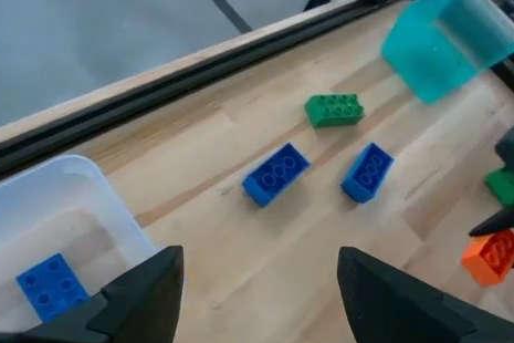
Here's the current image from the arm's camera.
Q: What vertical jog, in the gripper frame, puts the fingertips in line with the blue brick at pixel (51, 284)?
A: down by 3.3 in
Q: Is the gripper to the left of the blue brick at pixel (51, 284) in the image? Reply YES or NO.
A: NO
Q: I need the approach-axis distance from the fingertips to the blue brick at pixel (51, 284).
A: 4.7 in
